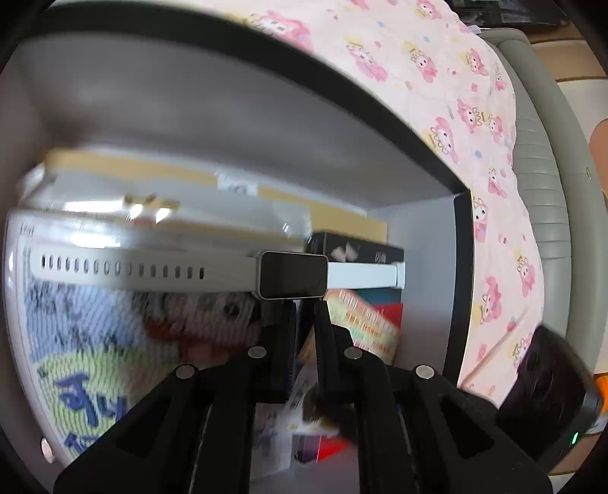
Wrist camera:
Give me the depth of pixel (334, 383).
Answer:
approx. 6.9 centimetres
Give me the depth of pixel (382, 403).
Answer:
approx. 5.5 centimetres
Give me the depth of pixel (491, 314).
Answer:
approx. 29.6 centimetres
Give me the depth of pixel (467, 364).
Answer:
approx. 27.2 centimetres
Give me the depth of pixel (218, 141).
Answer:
approx. 10.7 centimetres
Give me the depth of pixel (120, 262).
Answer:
approx. 7.1 centimetres
